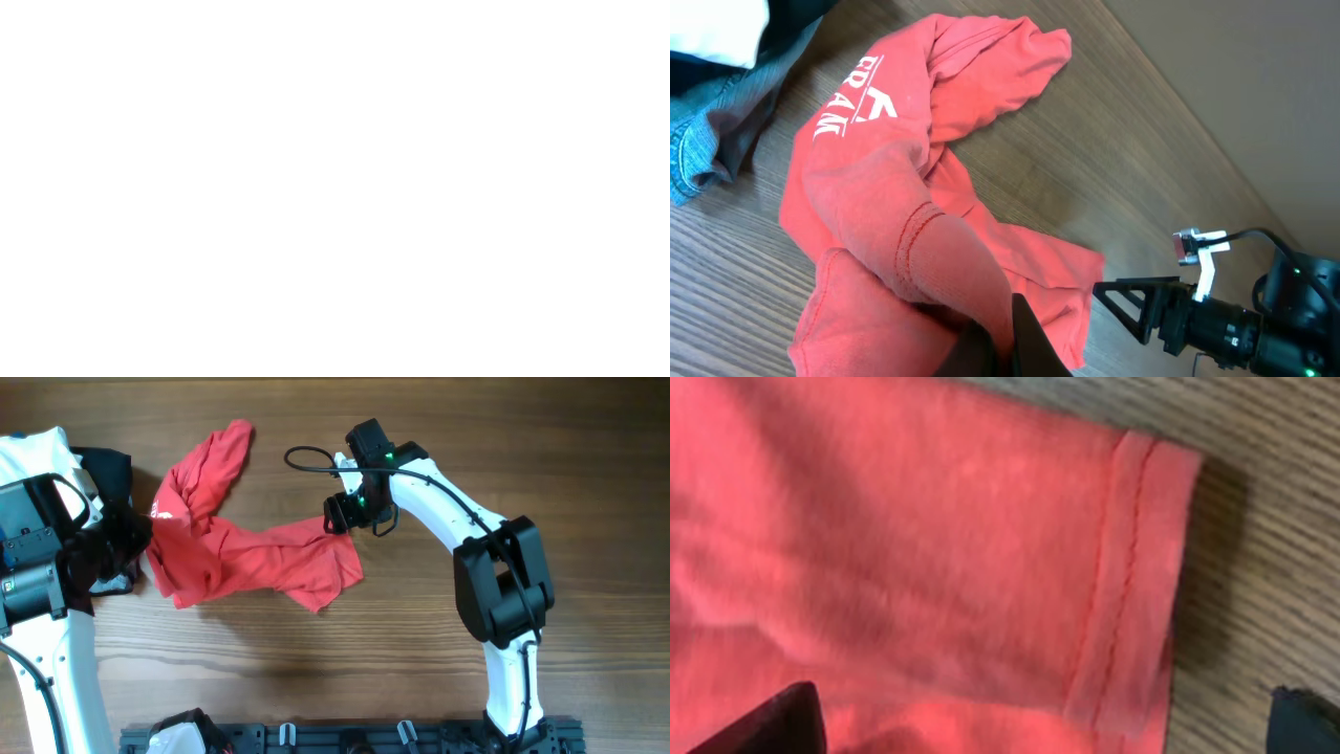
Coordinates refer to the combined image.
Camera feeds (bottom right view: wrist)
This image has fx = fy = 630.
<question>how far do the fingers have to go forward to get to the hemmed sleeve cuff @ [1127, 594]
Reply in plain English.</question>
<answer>Along the gripper's pointing direction, the hemmed sleeve cuff @ [1127, 594] lies ahead of the fingertips by 2.7 cm.</answer>
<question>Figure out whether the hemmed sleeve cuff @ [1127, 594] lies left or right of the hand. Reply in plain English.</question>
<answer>Relative to the end effector, the hemmed sleeve cuff @ [1127, 594] falls on the right.</answer>
